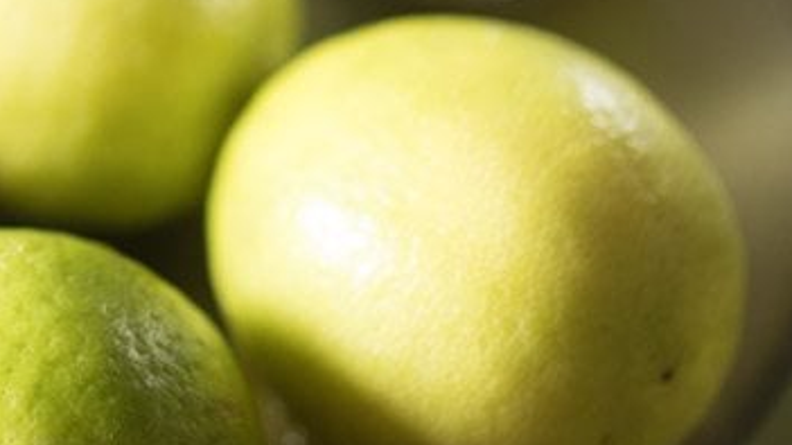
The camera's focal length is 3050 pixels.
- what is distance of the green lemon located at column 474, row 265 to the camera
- About 0.299 m
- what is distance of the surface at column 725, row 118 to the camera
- About 0.371 m
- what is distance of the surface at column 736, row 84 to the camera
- About 0.374 m
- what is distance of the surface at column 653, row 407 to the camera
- About 0.302 m
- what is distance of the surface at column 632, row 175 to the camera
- About 0.305 m
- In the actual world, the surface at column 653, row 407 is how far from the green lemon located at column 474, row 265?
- About 0.023 m
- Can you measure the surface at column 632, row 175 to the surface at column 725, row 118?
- About 0.071 m
